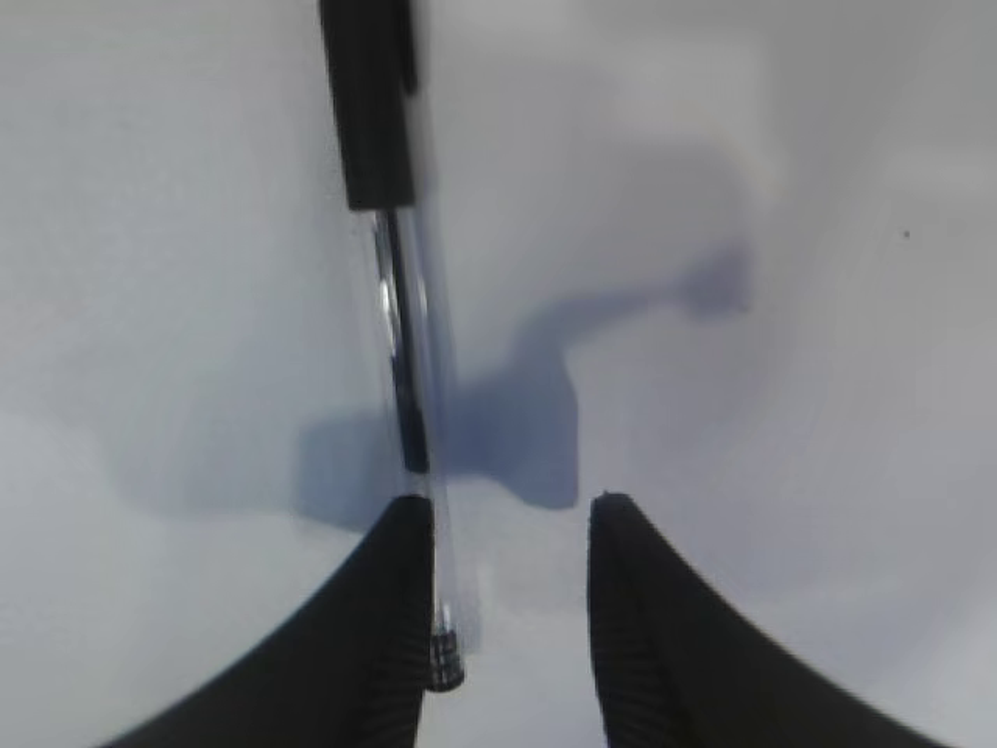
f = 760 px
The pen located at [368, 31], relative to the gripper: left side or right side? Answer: left
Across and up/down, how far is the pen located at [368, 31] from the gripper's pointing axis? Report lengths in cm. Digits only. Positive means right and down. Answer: [-2.1, -7.6]
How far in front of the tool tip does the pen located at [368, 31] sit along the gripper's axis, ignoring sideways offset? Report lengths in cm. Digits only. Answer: 1.5
